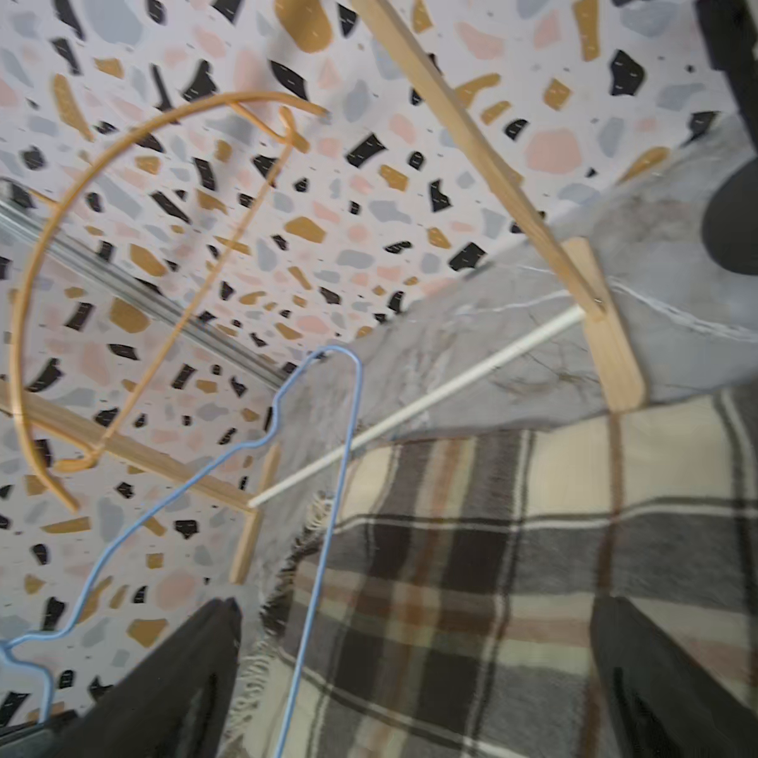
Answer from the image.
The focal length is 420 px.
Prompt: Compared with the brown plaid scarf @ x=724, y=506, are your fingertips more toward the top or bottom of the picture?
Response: bottom

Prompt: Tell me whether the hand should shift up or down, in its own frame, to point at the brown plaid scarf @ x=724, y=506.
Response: down

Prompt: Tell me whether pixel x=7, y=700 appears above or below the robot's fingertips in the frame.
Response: below

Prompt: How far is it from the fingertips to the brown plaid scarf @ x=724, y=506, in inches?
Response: 8.0

